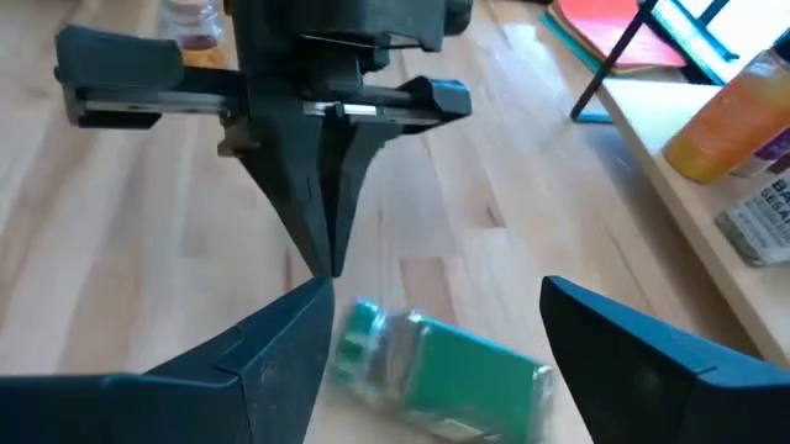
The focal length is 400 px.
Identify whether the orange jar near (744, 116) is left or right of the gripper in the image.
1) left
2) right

2

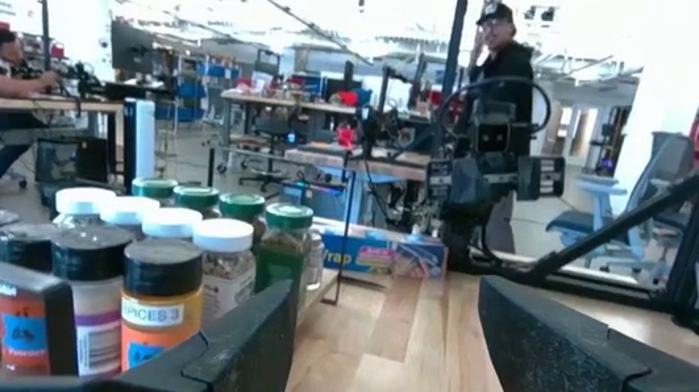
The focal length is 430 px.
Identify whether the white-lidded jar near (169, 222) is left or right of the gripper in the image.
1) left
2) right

1

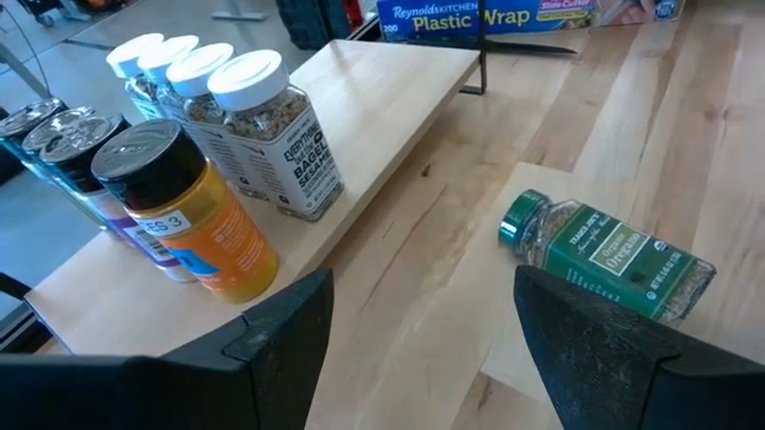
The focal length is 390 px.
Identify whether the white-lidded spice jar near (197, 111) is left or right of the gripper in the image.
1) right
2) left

2

